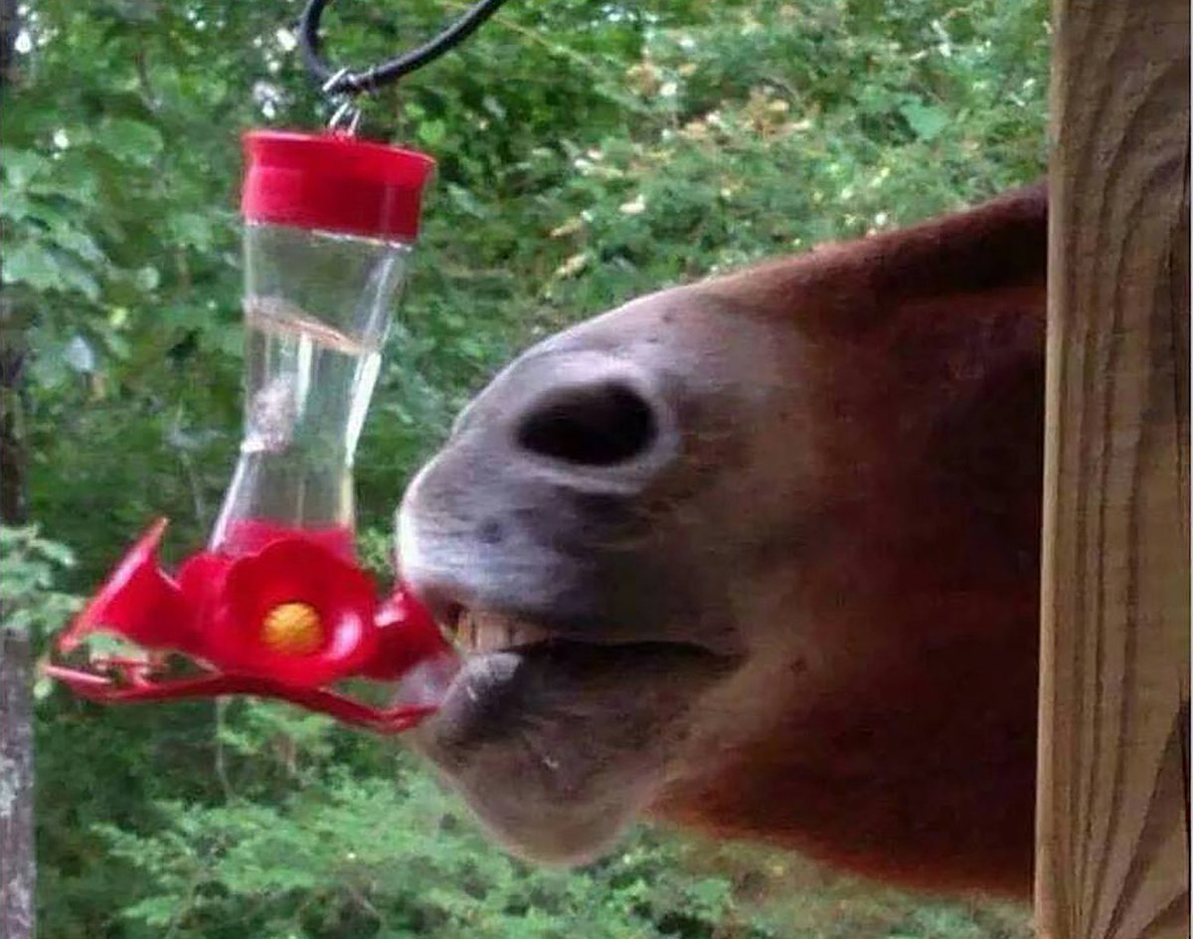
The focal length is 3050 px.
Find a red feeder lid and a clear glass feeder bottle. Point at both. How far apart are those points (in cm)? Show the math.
Red feeder lid: at (333, 183), depth ≈ 103.2 cm
Clear glass feeder bottle: at (314, 324), depth ≈ 124.0 cm
Difference across the image ≈ 4.6 cm
Depth difference = 124.0 - 103.2 = 20.8 cm
Straight-line distance = √(difference across the image² + depth difference²) = √(4.6² + 20.8²) = 21.3 cm
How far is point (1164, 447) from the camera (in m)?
0.791
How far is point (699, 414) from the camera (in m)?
1.054
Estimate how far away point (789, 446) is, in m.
1.080
